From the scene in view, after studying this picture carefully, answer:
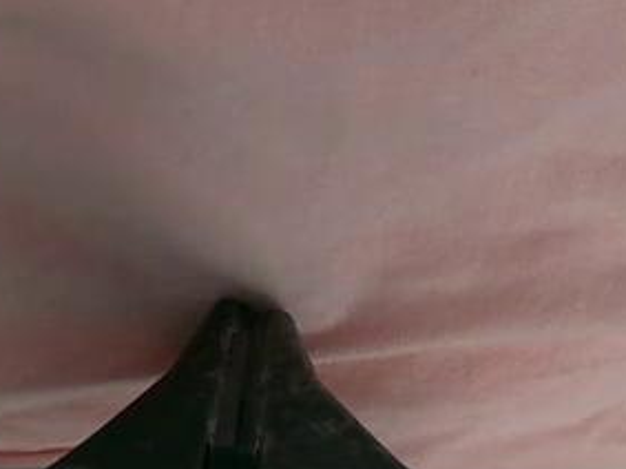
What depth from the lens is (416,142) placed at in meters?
0.140

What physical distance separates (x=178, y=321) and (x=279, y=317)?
27 mm

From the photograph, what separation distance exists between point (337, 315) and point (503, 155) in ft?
0.133

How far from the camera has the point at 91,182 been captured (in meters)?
0.130

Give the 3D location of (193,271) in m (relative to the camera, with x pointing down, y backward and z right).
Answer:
(0.006, -0.145, -0.020)

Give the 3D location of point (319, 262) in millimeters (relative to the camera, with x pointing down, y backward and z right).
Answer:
(5, -149, 1)

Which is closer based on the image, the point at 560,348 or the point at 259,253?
the point at 259,253

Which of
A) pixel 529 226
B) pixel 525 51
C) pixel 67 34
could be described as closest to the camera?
pixel 67 34

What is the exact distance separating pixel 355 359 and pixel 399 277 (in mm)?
20

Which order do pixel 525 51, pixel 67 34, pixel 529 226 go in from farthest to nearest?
pixel 529 226, pixel 525 51, pixel 67 34

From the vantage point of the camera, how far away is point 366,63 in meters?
0.129

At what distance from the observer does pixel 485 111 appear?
0.140 metres

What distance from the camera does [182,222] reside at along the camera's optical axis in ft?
0.453

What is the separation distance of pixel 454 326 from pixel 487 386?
2.2cm

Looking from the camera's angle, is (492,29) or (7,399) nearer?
(492,29)

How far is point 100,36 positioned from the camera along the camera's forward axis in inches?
4.56

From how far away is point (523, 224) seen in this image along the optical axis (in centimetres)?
15.6

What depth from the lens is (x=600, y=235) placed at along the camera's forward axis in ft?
0.530

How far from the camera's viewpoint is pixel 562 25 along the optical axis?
13.4cm

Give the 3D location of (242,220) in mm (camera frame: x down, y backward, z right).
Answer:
(-2, -141, -12)

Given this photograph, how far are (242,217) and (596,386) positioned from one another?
95 millimetres

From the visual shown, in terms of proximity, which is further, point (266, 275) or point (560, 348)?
point (560, 348)

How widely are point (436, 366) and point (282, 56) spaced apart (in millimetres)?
75
